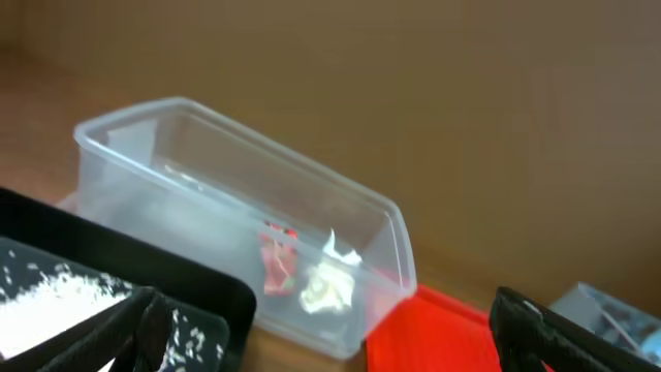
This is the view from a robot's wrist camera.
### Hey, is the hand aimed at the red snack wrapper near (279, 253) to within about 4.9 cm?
No.

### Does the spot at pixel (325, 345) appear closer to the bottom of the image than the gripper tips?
Yes.

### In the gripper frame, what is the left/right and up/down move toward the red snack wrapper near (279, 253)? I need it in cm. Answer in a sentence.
The in-plane displacement from the gripper axis to the red snack wrapper near (279, 253) amounts to 4 cm left and 10 cm down.

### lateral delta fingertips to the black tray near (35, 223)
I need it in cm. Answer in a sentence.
To line the gripper up with the black tray near (35, 223), it needs to move 23 cm left.

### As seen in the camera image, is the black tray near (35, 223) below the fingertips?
No.

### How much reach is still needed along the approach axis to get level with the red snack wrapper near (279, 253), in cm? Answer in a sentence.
To be level with the red snack wrapper near (279, 253), the gripper must still advance 15 cm.

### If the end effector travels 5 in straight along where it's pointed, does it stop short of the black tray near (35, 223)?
Yes.

